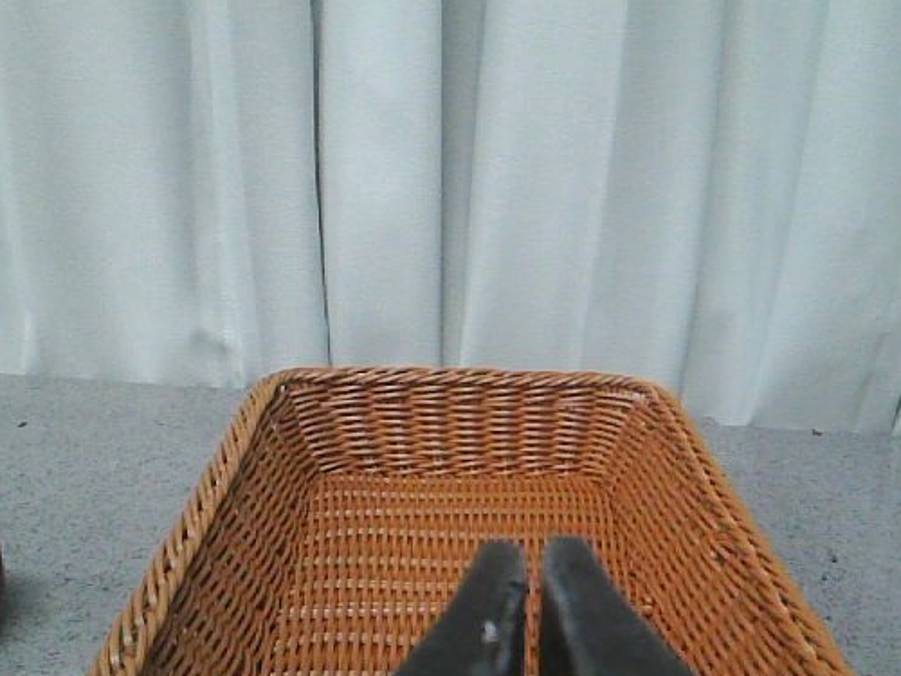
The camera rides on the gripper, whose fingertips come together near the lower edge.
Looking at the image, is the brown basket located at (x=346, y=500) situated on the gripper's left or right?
left

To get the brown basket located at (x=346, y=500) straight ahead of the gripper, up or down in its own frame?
down

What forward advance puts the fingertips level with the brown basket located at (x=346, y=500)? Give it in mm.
341 millimetres

